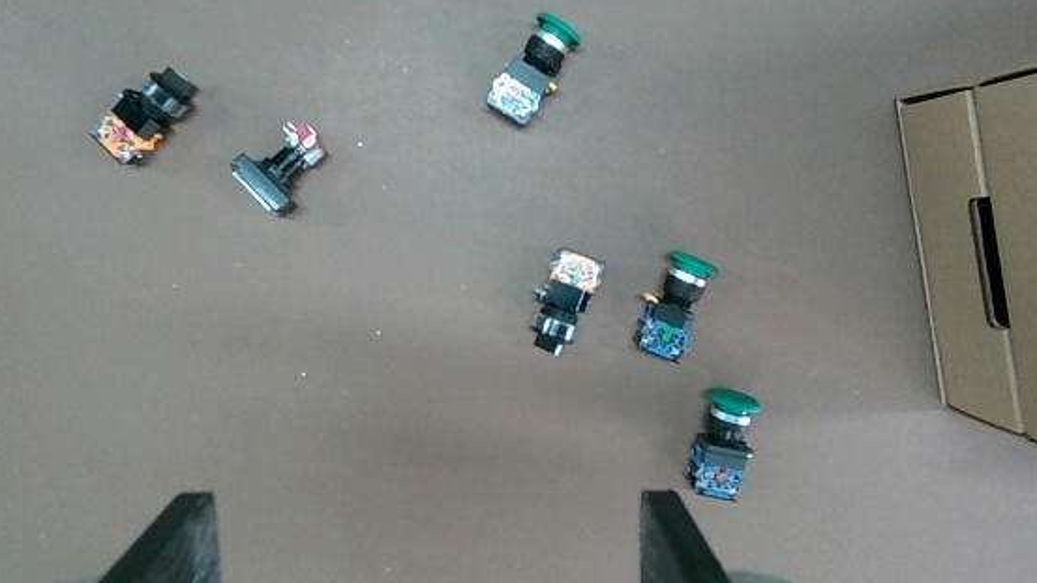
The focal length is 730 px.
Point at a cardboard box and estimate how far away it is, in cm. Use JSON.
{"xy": [998, 255], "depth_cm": 46.1}
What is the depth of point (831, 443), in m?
0.555
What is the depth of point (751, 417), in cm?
55.4
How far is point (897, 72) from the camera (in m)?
0.536
